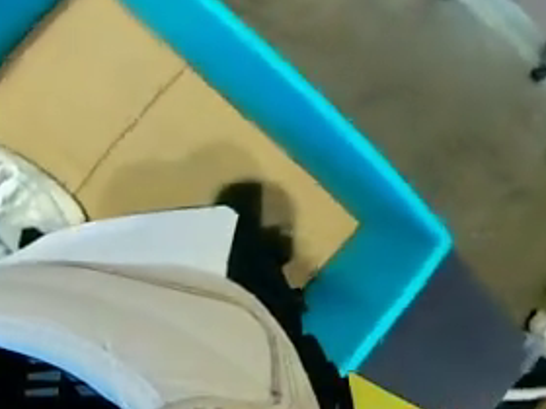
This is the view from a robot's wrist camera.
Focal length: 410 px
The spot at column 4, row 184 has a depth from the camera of 0.247 m.
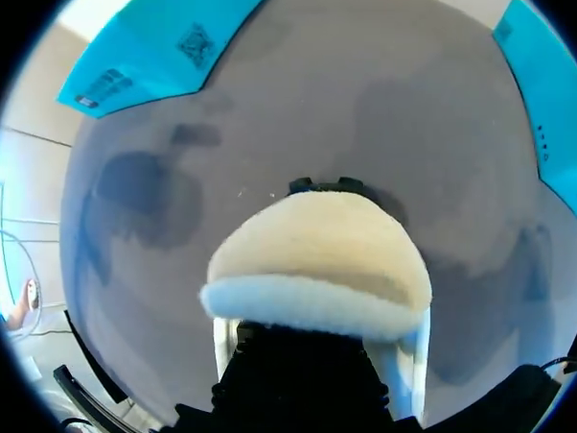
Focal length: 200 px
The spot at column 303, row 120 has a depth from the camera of 0.149 m.
